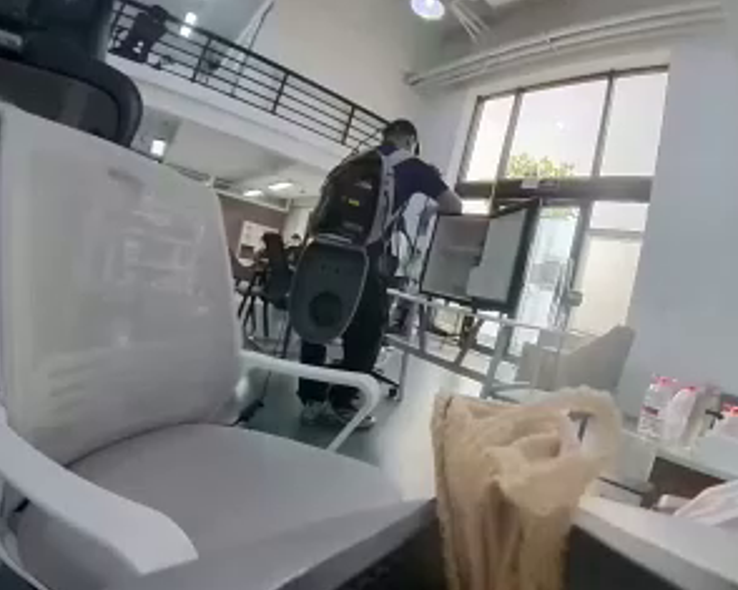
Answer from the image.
[request] distance camera pixel 628,249
Give it in m.
[reply] 3.6 meters
[request] So which is further, pixel 304,129 or pixel 325,315?
[reply] Pixel 304,129
[request] depth from camera for pixel 658,114
Give it in m.
[reply] 3.4 meters
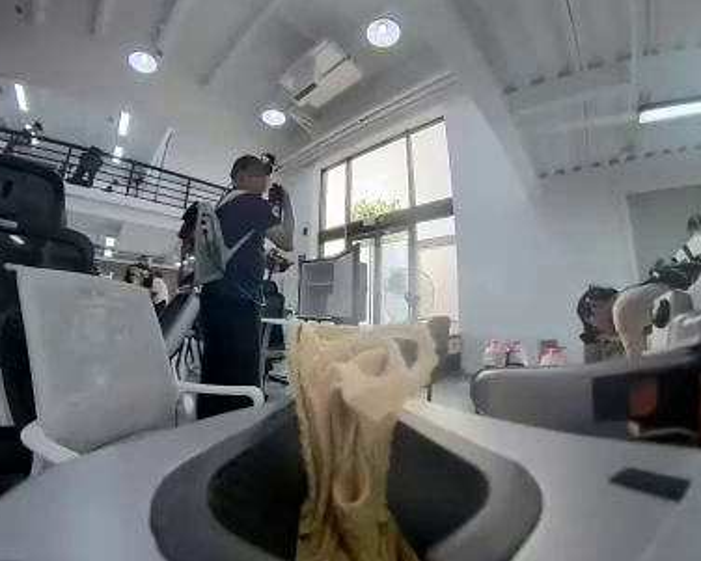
[request] distance camera pixel 437,94
Give it in m.
[reply] 4.4 meters
[request] So which is further, pixel 166,28 or the white chair located at 96,358?
[reply] Pixel 166,28
[request] depth from camera for pixel 586,161
Give it in m.
[reply] 2.7 meters
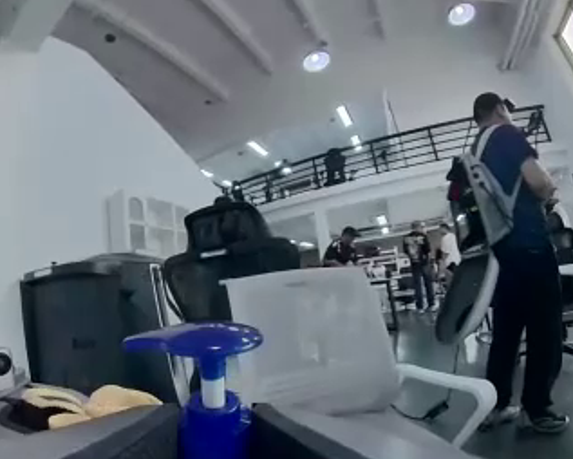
[request] distance camera pixel 93,112
Give it in m.
[reply] 2.3 meters
[request] So which is further, pixel 190,80 or pixel 67,62?
[reply] Pixel 190,80
[request] depth from camera for pixel 246,58
Give it in m.
[reply] 5.7 meters
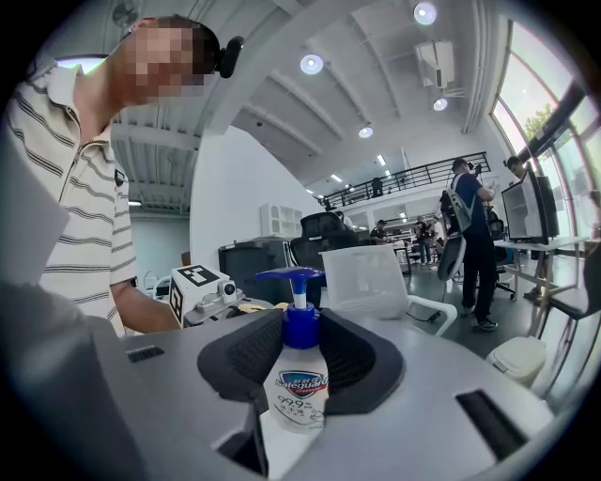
[request] distance camera pixel 285,254
Give it in m.
[reply] 1.3 meters
[request] So which is further, pixel 386,197 or pixel 217,237?
[reply] Pixel 386,197
[request] depth from camera for pixel 198,242
Give it in m.
[reply] 1.1 meters
